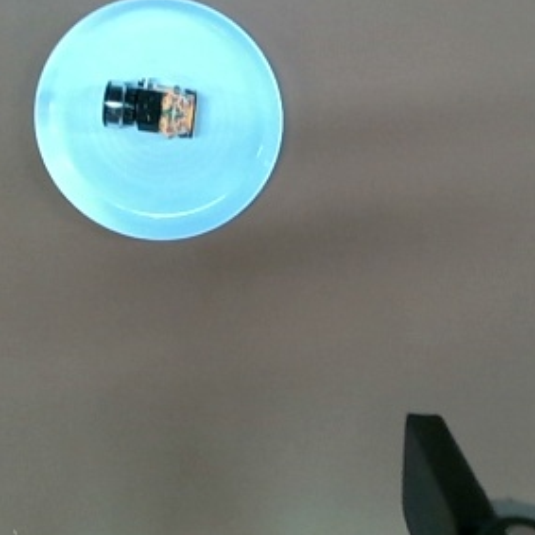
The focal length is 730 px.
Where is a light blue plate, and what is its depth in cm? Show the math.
Location: (150, 186)
Edge pixels: (34, 118), (282, 118)
Apparent size = 282 - 34 = 248 px
Physical size: about 18.5 cm
Depth = focal length * physical size / apparent size = 730 * 18.5 / 248 = 54.5 cm
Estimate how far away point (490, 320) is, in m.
0.610
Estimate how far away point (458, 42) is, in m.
0.556
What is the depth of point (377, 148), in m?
0.574
